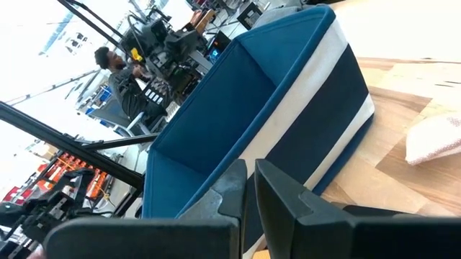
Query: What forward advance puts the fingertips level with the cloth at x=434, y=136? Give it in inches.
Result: 3.2 in
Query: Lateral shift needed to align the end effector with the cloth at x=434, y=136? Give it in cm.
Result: 15.9 cm to the right
